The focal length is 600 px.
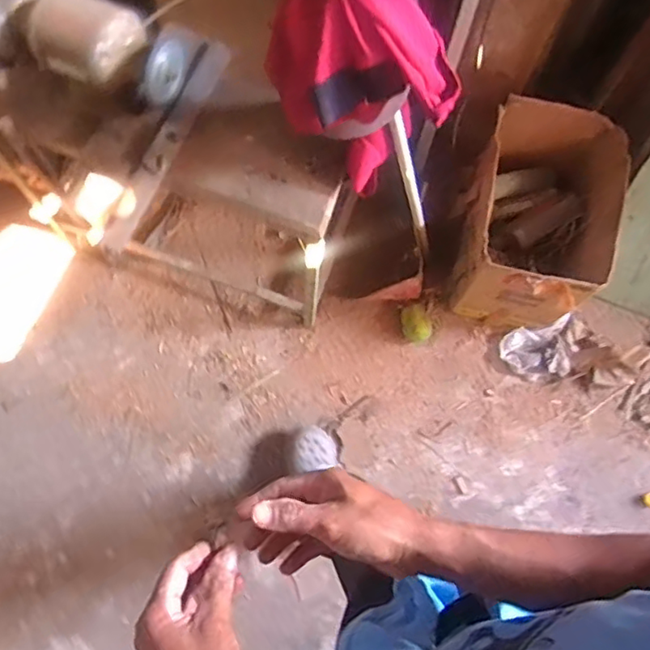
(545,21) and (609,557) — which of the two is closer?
(609,557)

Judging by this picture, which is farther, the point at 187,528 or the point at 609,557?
the point at 187,528

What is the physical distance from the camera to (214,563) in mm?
471

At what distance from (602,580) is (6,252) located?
159.9 cm

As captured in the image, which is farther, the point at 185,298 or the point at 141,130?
the point at 185,298

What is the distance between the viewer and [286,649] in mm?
1391

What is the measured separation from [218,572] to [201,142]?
77.2cm

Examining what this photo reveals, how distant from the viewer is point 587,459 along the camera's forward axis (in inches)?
58.31

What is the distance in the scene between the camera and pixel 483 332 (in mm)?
1562

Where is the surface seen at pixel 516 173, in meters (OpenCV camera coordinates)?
(0.491, -0.390, 1.511)

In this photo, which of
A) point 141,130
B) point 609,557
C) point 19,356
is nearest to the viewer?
point 609,557

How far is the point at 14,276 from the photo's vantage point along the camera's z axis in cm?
156.1

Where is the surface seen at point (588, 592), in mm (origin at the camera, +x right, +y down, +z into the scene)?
(186, 188, 433)

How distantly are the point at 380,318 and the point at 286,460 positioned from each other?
0.427 meters

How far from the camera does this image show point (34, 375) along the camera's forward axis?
4.951 ft

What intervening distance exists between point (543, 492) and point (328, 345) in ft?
2.079

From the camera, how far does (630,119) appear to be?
1467 millimetres

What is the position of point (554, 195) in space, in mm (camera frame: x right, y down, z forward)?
(575, -327, 1479)

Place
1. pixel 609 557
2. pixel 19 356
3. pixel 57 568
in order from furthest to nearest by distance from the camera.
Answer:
pixel 19 356
pixel 57 568
pixel 609 557

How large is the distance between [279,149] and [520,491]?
992 mm

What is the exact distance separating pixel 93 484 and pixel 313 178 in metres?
0.909

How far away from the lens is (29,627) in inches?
52.93

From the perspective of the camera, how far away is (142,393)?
148.2 centimetres
